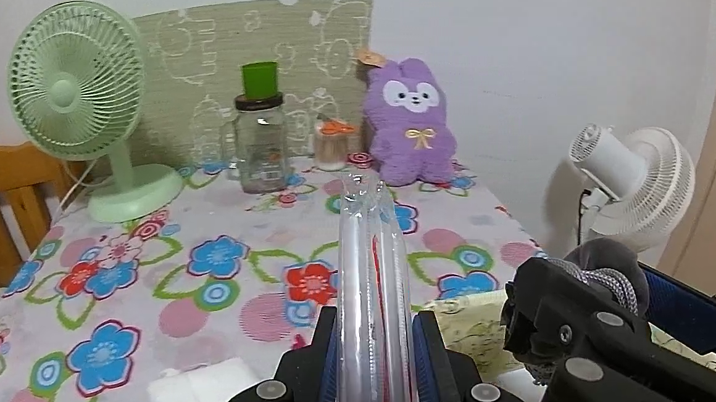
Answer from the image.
What is the Euclidean distance between the green fan at (x=76, y=63) and the purple plush at (x=412, y=144), in meters?
Estimated: 0.475 metres.
Any idea how wide the purple plush is, in meters?
Around 0.117 metres, I'd say.
What's the z-distance of the green lid from the camera, in meters?
About 0.470 metres.
